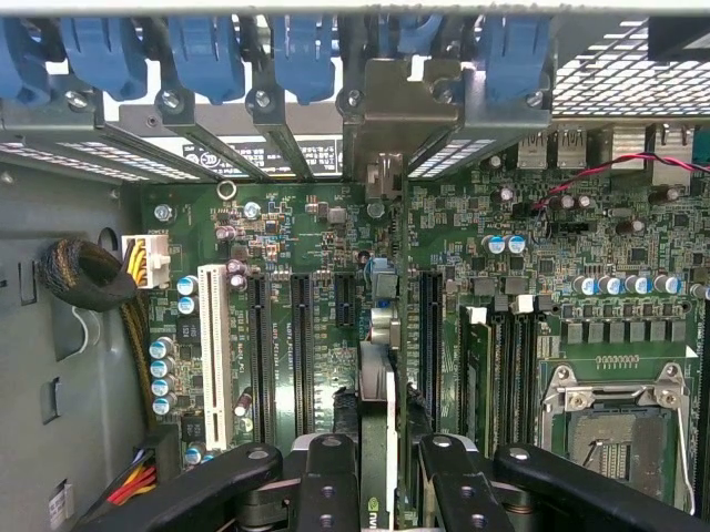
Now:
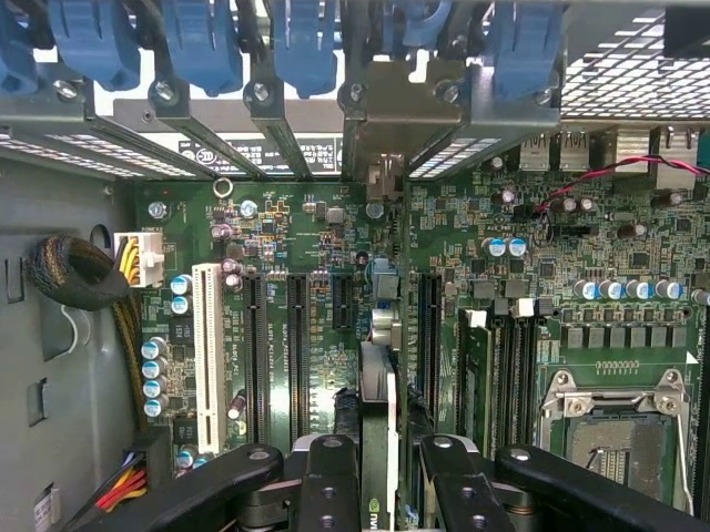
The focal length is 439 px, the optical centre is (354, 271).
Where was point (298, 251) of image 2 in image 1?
[301, 251]
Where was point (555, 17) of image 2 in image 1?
[542, 24]
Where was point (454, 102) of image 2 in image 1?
[450, 103]
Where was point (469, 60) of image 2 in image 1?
[463, 64]
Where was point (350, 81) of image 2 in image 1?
[347, 87]
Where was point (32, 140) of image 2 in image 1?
[44, 147]
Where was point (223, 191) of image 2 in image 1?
[227, 193]
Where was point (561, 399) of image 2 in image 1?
[562, 394]
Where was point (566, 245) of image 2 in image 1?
[565, 242]
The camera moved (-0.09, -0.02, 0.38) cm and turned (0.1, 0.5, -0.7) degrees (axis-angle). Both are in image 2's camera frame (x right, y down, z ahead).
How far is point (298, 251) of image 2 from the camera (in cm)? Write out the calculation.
In image 1: (301, 251)
Lens distortion: small
With the camera's turn undone = (301, 251) rotated by (-0.1, -0.5, 0.7) degrees = (297, 251)
Parallax in x = 297 - 298 = -1 px, too small to triangulate
Estimated depth: about 20.4 cm
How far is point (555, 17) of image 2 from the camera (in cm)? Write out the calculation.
In image 1: (542, 24)
Lens distortion: small
With the camera's turn undone = (542, 24) rotated by (-0.1, -0.5, 0.7) degrees = (540, 28)
Parallax in x = 540 - 555 = -15 px
Pixels from centre = 540 - 354 = 186 px
Depth = (focal length * move right - pixels from centre * move ahead) / parallax = (439 * (-0.09) - 186 * 0.38) / (-15) = (-39.51 - 70.68) / (-15) = -110.19 / (-15) = 7.3 cm
